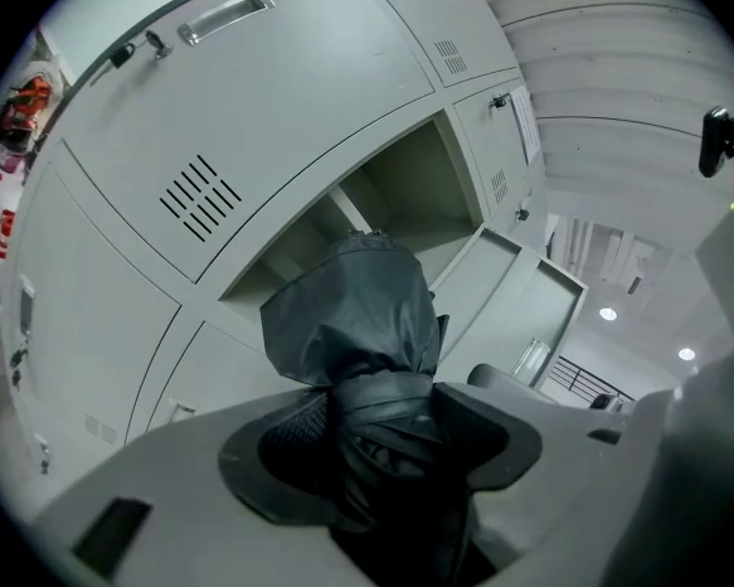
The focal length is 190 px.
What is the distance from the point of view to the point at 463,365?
0.272 meters

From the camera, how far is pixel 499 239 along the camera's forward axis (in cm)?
34.0

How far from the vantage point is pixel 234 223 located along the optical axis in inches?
6.62

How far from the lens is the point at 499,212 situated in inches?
14.75

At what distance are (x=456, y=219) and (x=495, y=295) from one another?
252 mm

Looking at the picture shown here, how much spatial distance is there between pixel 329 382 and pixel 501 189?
0.513 metres

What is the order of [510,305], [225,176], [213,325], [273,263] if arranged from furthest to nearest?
[273,263] > [510,305] > [213,325] > [225,176]

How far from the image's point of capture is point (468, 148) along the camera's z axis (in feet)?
0.874

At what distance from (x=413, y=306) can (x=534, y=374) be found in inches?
11.93

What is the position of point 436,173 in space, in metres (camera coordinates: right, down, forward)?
(0.155, -0.277, 0.376)

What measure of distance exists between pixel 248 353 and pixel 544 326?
46.9 centimetres

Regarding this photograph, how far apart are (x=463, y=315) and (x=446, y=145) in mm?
310

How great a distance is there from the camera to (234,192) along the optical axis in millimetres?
157

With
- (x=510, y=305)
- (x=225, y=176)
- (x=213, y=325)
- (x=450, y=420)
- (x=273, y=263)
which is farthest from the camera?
(x=273, y=263)

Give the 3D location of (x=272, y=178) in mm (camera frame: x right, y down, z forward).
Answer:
(-99, -119, 169)

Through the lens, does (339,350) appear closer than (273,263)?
Yes

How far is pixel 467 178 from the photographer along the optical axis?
0.300 meters

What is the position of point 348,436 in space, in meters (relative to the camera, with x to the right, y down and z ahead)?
(-0.011, 0.075, 0.086)

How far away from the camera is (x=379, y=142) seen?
0.203 metres

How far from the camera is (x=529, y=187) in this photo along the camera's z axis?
0.420 m

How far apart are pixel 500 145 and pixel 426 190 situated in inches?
8.42

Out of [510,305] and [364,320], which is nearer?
[364,320]

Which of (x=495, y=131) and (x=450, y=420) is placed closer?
(x=450, y=420)
